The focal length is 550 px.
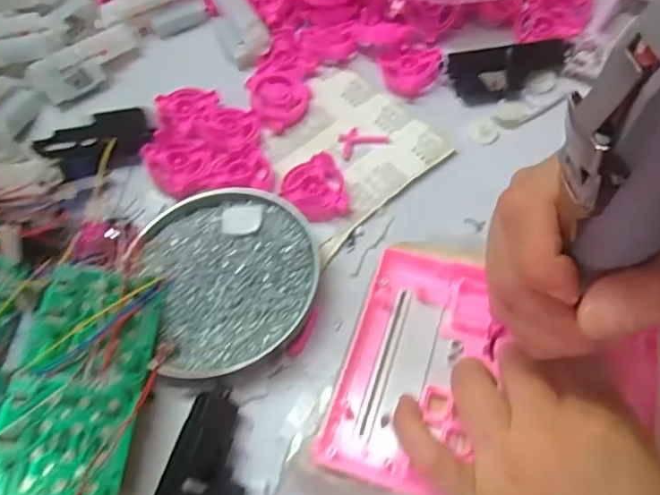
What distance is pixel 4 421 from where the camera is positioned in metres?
0.301

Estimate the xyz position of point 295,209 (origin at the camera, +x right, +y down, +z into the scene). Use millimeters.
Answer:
(-25, -27, 392)

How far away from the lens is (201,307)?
0.371 meters

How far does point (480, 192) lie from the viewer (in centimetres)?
40.4

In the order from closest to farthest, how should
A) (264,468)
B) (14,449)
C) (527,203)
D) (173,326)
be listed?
(527,203) → (14,449) → (264,468) → (173,326)

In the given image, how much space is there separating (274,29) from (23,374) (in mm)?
353

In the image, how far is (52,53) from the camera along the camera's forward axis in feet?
1.606

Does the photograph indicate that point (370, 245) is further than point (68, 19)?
No

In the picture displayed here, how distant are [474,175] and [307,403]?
0.683 ft

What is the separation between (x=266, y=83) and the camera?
45.5 centimetres

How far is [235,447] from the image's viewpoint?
0.337 m

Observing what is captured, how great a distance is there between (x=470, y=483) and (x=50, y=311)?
25.7 cm

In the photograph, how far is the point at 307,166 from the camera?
16.46 inches

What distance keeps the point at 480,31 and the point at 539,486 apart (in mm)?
399

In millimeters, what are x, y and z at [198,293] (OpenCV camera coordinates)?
(-89, 31, 375)

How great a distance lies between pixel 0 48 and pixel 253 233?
309 millimetres

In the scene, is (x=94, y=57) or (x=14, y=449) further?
(x=94, y=57)

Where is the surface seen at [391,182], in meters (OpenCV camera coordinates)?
(0.047, -0.050, 0.412)

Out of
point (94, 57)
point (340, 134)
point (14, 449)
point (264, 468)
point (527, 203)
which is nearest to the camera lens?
point (527, 203)

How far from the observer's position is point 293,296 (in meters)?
0.368

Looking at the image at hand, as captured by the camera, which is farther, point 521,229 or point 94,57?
point 94,57

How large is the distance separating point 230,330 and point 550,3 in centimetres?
38.3

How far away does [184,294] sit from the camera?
0.374 metres
